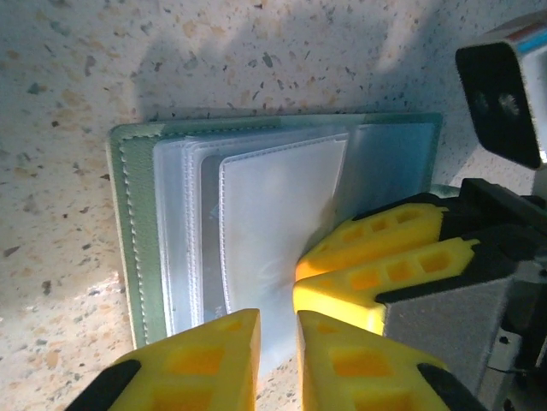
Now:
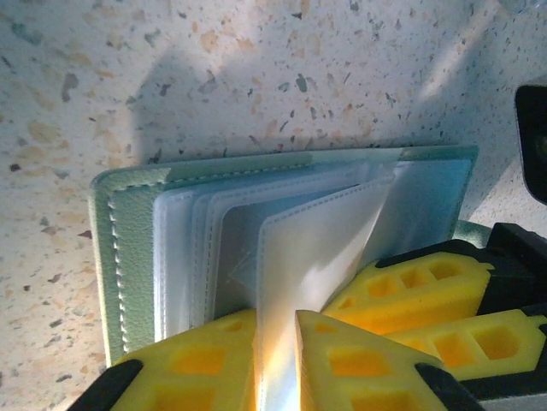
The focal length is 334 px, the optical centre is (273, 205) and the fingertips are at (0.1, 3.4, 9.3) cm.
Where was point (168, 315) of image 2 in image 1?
[169, 240]
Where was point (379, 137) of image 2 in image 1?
[343, 105]
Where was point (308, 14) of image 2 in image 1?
[268, 5]
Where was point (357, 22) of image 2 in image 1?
[311, 9]
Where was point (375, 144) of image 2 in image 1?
[341, 111]
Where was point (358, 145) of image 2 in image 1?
[324, 112]
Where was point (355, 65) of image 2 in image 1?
[313, 44]
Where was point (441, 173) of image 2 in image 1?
[406, 136]
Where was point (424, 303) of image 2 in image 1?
[387, 241]
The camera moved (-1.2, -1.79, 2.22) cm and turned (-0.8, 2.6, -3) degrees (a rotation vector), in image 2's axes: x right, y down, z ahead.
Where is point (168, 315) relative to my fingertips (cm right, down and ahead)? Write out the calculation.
In image 1: (169, 240)
Lens distortion: small
Without the rotation = (169, 240) rotated by (0.8, -2.6, 3) degrees = (151, 230)
Parallax in y = 230 - 315 = -85 px
Pixels from centre = 230 - 205 = 25 px
Depth = (focal length * move down - pixels from centre * move ahead) / parallax = (334 * (-1.79) - 25 * 2.22) / (-85) = (-597.86 - 55.5) / (-85) = -653.36 / (-85) = 7.7 cm
Right of the camera = (x - centre x) * depth / focal length = (168 - 273) * 7.7 / 334 = -2.4 cm
Down from the camera = (y - centre y) * depth / focal length = (315 - 205) * 7.7 / 334 = 2.5 cm
Offset = (right, down, depth) - fingertips = (-2.4, 2.5, 7.7) - (0.1, 3.4, 9.3) = (-2.5, -0.9, -1.6) cm
Would the fingertips close on that exact spot? maybe
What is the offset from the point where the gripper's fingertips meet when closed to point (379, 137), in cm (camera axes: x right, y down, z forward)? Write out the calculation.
In image 1: (343, 105)
Lens distortion: small
Without the rotation = (343, 105) rotated by (0.8, -2.6, 3) degrees = (333, 104)
Parallax in x = 333 - 379 = -46 px
Pixels from centre = 333 - 273 = 60 px
Depth = (focal length * move right - pixels from centre * move ahead) / parallax = (334 * (-1.2) - 60 * 2.22) / (-46) = (-400.8 - 133.2) / (-46) = -534 / (-46) = 11.6 cm
Right of the camera = (x - centre x) * depth / focal length = (379 - 273) * 11.6 / 334 = 3.7 cm
Down from the camera = (y - centre y) * depth / focal length = (137 - 205) * 11.6 / 334 = -2.4 cm
Offset = (right, down, depth) - fingertips = (3.7, -2.4, 11.6) - (0.1, 3.4, 9.3) = (3.6, -5.8, 2.3) cm
Would the fingertips close on that exact spot? no
